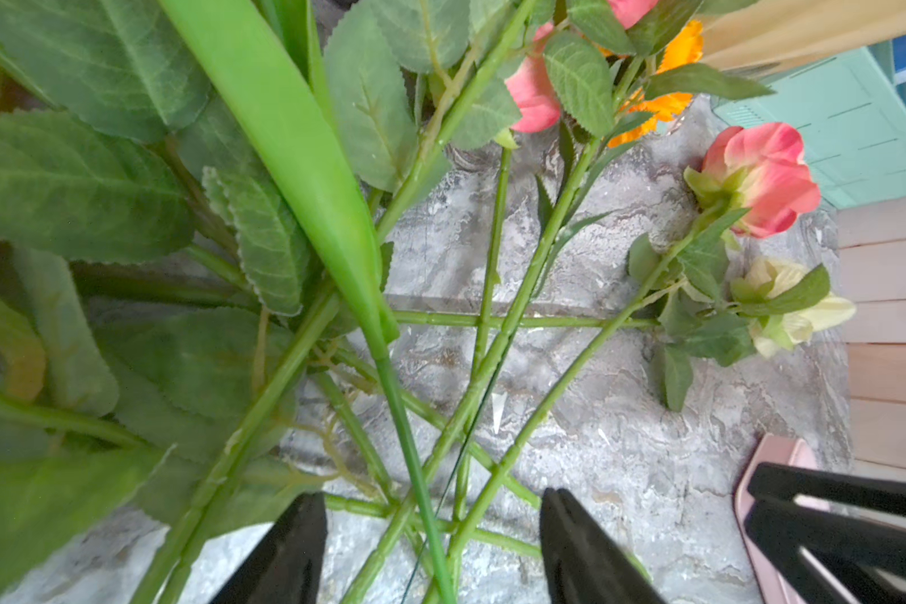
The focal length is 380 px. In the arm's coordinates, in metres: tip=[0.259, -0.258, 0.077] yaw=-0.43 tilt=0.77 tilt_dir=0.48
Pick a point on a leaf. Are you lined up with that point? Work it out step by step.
Leaf: at (58, 188)
Going straight down, the gripper lands at: (356, 448)
Gap right in the image ≈ -0.080 m
Gap up in the image ≈ 0.070 m
Image right, in the arm's axes = (cos(yaw), sin(yaw)) = (cos(-0.43), sin(-0.43)) = (0.909, -0.417)
Image up, in the arm's axes = (-sin(yaw), cos(yaw)) = (0.417, 0.909)
Move = gap right × image right + gap up × image up = -0.080 × (0.909, -0.417) + 0.070 × (0.417, 0.909) = (-0.044, 0.097) m
New position = tip + move = (0.259, -0.258) + (-0.044, 0.097) = (0.215, -0.161) m
Distance to move = √((-0.044)² + 0.097²) = 0.107 m
Lined up (within 0.02 m)? 0.107 ≥ 0.02, so no
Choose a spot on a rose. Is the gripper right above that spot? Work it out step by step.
Rose: at (754, 172)
Going straight down, the gripper lands at: (356, 448)
Gap right in the image ≈ 0.278 m
Gap up in the image ≈ 0.144 m
Image right, in the arm's axes = (cos(yaw), sin(yaw)) = (cos(-0.43), sin(-0.43)) = (0.909, -0.417)
Image up, in the arm's axes = (-sin(yaw), cos(yaw)) = (0.417, 0.909)
Move = gap right × image right + gap up × image up = 0.278 × (0.909, -0.417) + 0.144 × (0.417, 0.909) = (0.313, 0.015) m
New position = tip + move = (0.259, -0.258) + (0.313, 0.015) = (0.572, -0.243) m
Distance to move = √(0.313² + 0.015²) = 0.313 m
Lined up (within 0.02 m)? 0.313 ≥ 0.02, so no
